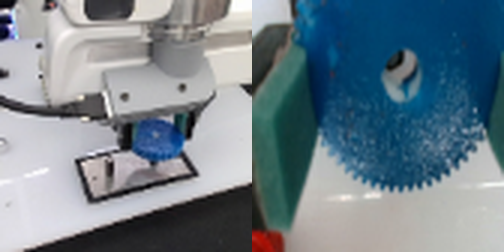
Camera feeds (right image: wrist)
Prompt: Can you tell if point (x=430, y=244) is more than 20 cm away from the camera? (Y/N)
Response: Y

